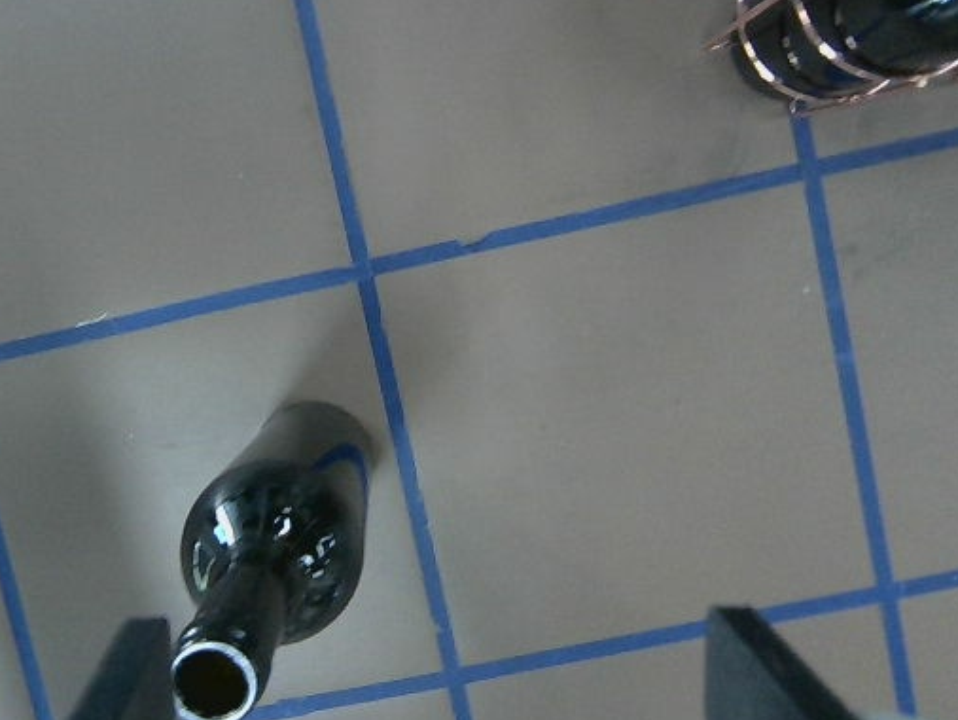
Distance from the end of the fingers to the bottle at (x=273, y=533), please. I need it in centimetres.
Around 17.1 cm to the bottle at (x=273, y=533).

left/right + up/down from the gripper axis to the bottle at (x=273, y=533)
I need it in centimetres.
Go 4.7 cm to the left and 4.0 cm down.

